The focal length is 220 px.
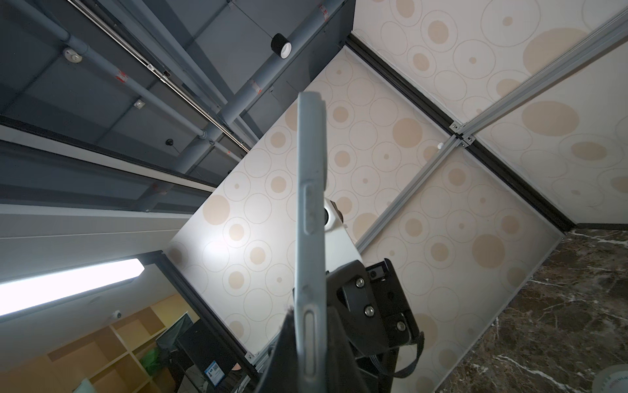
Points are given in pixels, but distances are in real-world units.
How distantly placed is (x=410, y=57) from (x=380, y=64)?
121 millimetres

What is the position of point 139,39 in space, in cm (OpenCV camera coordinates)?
(-129.4, -107.9, 163.1)

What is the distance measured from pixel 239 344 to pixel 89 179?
237.4 cm

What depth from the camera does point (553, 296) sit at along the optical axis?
0.567 m

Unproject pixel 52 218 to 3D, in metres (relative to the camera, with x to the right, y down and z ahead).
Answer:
(-1.962, 0.162, 1.653)

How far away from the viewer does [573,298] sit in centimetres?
52.9

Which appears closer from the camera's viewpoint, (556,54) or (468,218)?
(556,54)

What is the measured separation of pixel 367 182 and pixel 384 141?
0.496ft

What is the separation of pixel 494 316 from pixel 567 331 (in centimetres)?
23.3

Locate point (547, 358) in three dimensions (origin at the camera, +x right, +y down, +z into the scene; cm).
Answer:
(52.2, 33.8, 48.8)

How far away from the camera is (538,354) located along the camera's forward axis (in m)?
0.506

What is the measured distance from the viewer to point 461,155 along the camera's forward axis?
2.520 ft

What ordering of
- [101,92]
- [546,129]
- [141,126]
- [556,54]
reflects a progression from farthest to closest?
1. [141,126]
2. [101,92]
3. [546,129]
4. [556,54]

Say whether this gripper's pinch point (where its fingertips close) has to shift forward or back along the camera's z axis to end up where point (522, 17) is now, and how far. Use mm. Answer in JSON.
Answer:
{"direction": "forward", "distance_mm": 336}

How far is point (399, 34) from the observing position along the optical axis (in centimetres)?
66.7

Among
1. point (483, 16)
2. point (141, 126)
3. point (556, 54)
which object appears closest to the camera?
point (556, 54)

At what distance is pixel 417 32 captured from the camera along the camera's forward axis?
62.1 centimetres

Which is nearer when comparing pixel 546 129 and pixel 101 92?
pixel 546 129

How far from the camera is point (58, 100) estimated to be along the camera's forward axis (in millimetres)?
1827

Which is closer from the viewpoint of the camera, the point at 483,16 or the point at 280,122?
the point at 483,16

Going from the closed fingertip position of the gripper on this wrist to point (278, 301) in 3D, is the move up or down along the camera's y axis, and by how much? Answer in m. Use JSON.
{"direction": "down", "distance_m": 0.291}

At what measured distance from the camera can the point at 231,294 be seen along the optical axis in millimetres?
774

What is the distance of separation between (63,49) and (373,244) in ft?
8.443

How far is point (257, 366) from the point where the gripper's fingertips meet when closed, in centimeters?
81.9

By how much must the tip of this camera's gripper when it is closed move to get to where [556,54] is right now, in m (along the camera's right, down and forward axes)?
(0.480, -0.310, 0.338)

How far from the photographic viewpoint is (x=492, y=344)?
608 millimetres

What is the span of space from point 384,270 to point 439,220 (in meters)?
0.651
